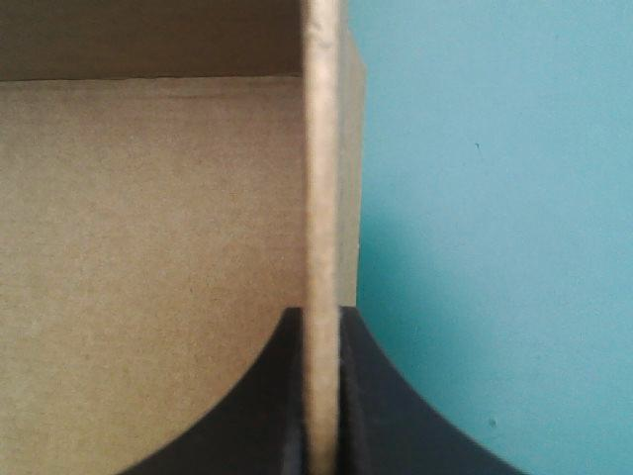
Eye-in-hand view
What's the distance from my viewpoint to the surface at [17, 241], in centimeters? Around 18.7cm
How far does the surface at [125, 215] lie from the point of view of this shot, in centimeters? Around 18.2cm
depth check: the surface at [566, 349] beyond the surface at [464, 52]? No
